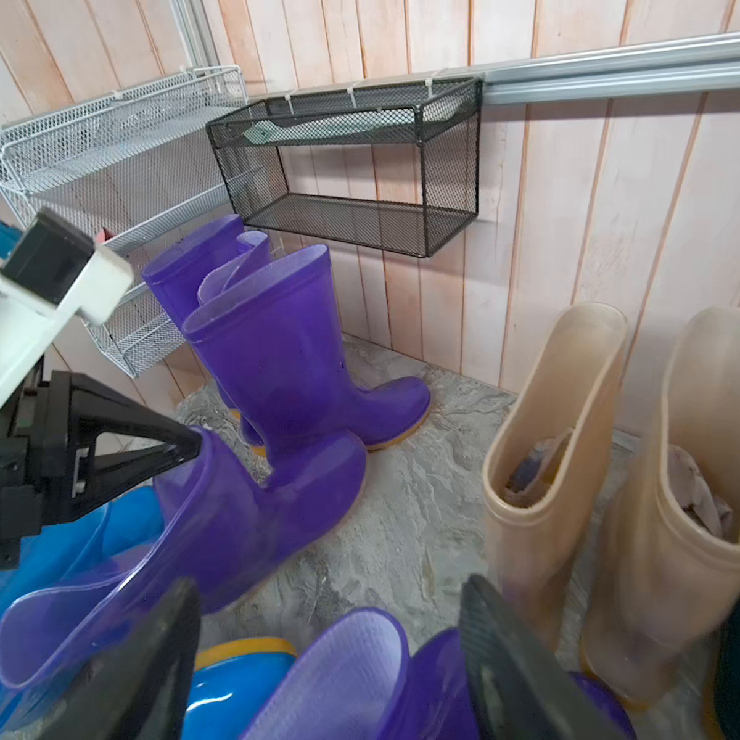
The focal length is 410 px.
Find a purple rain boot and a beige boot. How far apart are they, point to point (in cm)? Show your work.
Purple rain boot: at (264, 335), depth ≈ 41.6 cm
Beige boot: at (671, 579), depth ≈ 20.5 cm
Gap in the image plane ≈ 26.9 cm
Depth gap = 41.6 - 20.5 = 21.1 cm
Distance = √(gap in the image plane² + depth gap²) = √(26.9² + 21.1²) = 34.2 cm
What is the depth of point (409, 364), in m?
0.726
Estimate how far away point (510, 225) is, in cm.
52.3
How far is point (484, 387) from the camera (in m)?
0.643
